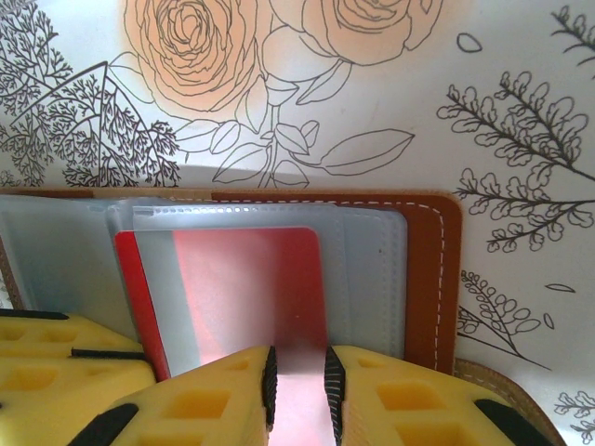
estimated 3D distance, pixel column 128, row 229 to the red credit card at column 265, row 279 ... 4.0 cm.
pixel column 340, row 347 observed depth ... 8.6 cm.
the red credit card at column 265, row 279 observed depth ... 8.8 cm.
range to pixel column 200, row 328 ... 9.8 cm.
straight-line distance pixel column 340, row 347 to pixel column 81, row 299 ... 8.9 cm.
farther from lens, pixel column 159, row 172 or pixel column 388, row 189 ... Pixel column 159, row 172.
